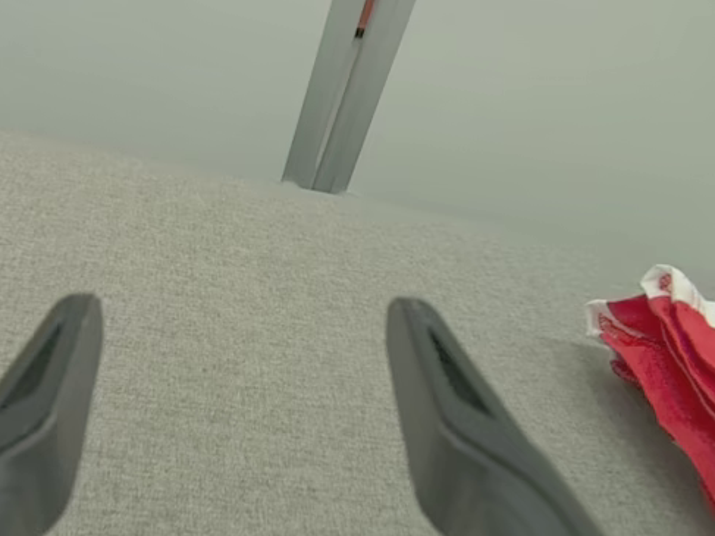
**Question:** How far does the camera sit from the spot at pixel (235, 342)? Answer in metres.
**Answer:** approx. 0.297m

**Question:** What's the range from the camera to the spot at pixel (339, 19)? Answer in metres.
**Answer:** approx. 0.720m

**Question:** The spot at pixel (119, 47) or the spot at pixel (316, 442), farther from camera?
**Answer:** the spot at pixel (119, 47)

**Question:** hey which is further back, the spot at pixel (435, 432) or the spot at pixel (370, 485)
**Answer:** the spot at pixel (370, 485)

